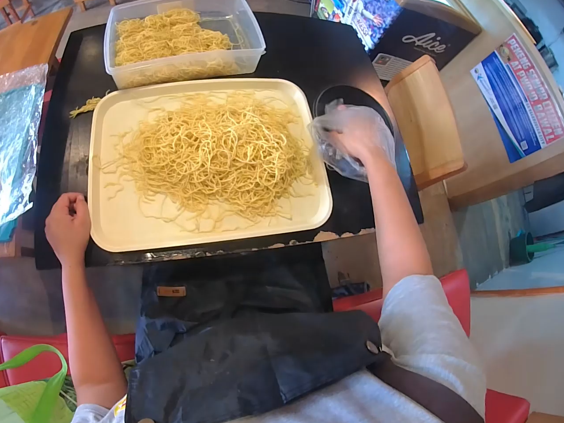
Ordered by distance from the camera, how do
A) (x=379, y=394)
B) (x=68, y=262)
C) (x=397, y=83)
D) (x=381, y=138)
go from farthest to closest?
(x=397, y=83) → (x=381, y=138) → (x=68, y=262) → (x=379, y=394)

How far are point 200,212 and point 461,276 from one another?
0.971 m

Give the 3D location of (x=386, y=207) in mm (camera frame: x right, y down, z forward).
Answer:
(156, -6, 381)

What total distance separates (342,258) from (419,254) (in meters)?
0.905

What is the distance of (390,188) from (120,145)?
448 millimetres

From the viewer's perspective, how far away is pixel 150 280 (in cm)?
51.8

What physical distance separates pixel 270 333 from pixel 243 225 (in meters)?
0.214

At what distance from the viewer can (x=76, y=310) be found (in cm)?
28.0

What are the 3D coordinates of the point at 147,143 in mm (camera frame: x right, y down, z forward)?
(-218, -114, 396)

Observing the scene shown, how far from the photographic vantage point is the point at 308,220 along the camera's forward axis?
0.470 m

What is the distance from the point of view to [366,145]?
1.295ft

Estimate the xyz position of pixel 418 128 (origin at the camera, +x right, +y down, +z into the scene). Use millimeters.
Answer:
(389, -227, 664)

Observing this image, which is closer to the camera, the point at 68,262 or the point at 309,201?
the point at 68,262

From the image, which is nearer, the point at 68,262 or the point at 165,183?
the point at 68,262

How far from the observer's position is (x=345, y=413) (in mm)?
161

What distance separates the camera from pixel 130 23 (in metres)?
0.419

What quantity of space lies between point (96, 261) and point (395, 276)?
0.474 m

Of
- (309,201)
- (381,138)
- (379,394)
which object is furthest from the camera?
(309,201)

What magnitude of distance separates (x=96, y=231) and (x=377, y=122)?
49.0 centimetres

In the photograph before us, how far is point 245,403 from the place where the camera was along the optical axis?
0.167 m

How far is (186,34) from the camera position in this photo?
459mm

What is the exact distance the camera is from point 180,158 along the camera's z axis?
393 millimetres

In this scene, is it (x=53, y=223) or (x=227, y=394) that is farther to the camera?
(x=53, y=223)
